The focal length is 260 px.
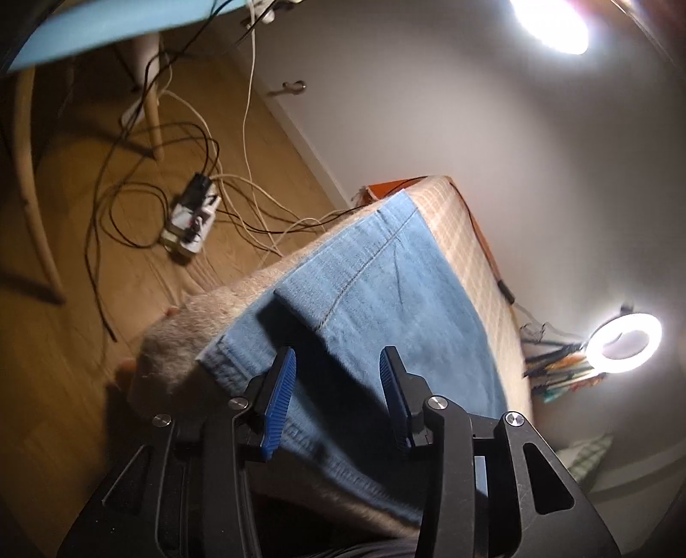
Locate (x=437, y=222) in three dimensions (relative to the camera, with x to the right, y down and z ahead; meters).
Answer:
(0.127, -0.081, 0.322)

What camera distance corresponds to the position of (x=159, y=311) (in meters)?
0.351

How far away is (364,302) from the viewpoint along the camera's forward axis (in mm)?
160

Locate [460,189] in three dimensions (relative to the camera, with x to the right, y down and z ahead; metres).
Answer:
(0.279, -0.222, 0.541)

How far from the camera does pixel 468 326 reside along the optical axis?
266 mm

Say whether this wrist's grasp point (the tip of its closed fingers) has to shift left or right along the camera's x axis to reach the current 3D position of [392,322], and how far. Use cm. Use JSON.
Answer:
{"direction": "right", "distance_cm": 3.6}

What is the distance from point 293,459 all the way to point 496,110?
0.647 m

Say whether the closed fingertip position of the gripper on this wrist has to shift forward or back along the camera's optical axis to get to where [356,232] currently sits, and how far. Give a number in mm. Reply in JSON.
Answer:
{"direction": "forward", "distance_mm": 55}

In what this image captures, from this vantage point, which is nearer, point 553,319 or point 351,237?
point 351,237

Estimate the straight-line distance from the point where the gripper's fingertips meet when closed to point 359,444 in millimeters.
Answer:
58

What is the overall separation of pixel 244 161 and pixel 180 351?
1.822 feet

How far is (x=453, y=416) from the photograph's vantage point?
68 mm

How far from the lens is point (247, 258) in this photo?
493 mm

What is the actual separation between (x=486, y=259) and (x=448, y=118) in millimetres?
322

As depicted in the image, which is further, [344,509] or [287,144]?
[287,144]

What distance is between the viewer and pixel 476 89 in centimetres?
39.4

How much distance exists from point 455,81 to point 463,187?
0.255 metres

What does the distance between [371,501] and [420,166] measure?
0.627 metres

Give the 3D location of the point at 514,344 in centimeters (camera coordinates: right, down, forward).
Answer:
(40.4, 13.8, 50.6)

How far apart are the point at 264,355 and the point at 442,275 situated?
20.2 centimetres

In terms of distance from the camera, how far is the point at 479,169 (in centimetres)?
49.3

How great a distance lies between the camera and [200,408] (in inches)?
4.14

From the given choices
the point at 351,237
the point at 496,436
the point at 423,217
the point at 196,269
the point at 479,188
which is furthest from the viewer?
the point at 479,188

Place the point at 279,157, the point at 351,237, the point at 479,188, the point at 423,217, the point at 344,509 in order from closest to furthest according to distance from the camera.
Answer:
the point at 344,509, the point at 351,237, the point at 423,217, the point at 479,188, the point at 279,157

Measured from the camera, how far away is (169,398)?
0.103 meters

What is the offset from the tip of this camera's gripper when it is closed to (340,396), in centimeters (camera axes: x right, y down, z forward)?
(0.0, 2.5, 0.3)
